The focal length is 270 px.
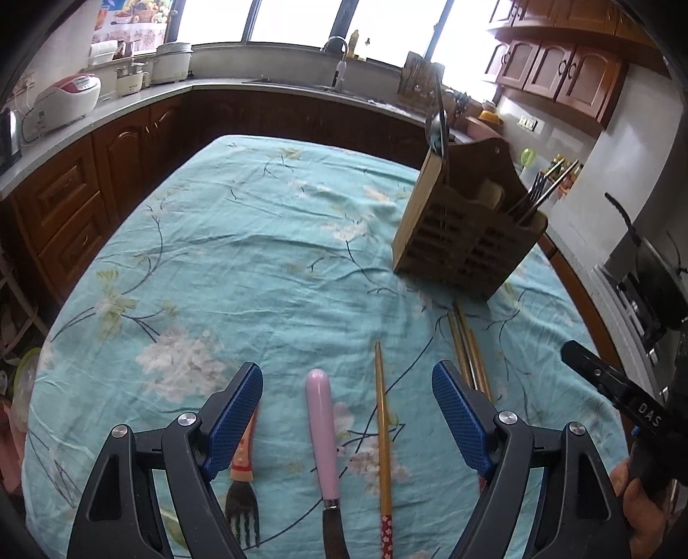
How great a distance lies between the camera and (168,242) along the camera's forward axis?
26.1 cm

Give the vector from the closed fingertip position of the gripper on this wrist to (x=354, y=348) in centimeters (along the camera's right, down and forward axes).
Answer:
(0.8, 1.6, 11.3)

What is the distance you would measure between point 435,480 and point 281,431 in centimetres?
13.6

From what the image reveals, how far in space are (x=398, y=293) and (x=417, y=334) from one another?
0.184 feet

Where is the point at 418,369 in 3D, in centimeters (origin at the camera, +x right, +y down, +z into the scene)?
(7.1, 7.3, 24.5)

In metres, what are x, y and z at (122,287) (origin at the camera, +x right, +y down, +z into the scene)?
(-0.234, -0.007, 0.206)

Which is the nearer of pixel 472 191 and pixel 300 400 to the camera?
pixel 300 400

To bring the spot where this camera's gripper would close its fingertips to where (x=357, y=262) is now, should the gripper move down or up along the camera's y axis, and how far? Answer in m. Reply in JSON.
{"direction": "up", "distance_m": 0.072}

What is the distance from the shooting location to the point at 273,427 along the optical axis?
17.8 centimetres

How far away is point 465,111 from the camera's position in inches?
59.97

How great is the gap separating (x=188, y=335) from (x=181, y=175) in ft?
1.055

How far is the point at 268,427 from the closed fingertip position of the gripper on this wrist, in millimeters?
98

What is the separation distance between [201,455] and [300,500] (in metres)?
0.130

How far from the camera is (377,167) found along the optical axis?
1.802 ft

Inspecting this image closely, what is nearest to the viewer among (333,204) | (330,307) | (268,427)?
(268,427)

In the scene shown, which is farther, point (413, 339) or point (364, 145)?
point (364, 145)

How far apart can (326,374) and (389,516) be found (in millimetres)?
131

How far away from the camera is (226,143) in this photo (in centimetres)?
48.1

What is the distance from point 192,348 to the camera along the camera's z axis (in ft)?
0.647

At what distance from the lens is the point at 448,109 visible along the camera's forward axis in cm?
155.7

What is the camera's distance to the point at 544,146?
3.612ft

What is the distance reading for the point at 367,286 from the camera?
300mm

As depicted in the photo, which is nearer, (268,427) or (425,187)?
(268,427)

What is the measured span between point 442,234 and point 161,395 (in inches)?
12.67

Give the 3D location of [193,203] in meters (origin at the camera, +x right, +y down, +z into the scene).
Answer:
(-0.216, -0.129, 0.318)

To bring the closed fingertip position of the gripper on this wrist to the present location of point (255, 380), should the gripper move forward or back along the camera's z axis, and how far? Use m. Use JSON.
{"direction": "back", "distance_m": 0.026}

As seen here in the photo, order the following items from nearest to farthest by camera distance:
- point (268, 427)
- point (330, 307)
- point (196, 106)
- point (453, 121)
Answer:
point (268, 427)
point (330, 307)
point (196, 106)
point (453, 121)
